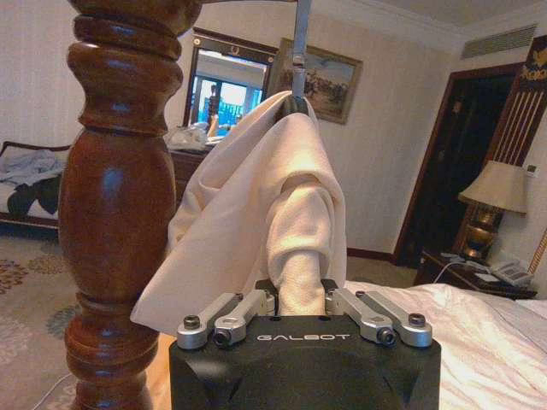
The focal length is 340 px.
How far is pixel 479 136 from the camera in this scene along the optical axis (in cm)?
329.3

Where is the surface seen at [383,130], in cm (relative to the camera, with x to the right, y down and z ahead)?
(114.1, -83.0, 352.6)

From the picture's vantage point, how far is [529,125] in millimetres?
2481

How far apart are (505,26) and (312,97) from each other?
5.637 feet

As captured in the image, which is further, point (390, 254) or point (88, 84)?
point (390, 254)

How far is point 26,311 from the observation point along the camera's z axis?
187.2 cm

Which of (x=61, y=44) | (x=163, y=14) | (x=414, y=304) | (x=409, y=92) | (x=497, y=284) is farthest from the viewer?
(x=409, y=92)

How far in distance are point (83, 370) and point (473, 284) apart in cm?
230.2

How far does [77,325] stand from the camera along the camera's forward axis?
0.889 ft

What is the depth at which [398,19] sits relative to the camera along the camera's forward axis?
3219 millimetres

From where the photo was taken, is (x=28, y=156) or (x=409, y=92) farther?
(x=409, y=92)

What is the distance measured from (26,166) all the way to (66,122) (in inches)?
19.56

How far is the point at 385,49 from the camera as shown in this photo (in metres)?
3.28

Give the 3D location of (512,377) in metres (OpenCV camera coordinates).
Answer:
(0.821, 0.580, 1.153)

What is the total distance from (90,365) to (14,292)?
7.466 ft

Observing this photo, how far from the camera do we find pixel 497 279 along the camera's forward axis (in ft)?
7.09

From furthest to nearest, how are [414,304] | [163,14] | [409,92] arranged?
1. [409,92]
2. [414,304]
3. [163,14]

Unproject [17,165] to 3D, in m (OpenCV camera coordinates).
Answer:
(-2.133, -0.366, 2.776)

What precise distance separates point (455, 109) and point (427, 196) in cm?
93.0

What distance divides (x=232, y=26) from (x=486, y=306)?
9.359 feet

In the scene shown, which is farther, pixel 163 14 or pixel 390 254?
pixel 390 254

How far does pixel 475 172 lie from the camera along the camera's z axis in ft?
10.84

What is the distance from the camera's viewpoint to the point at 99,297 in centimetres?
25.5
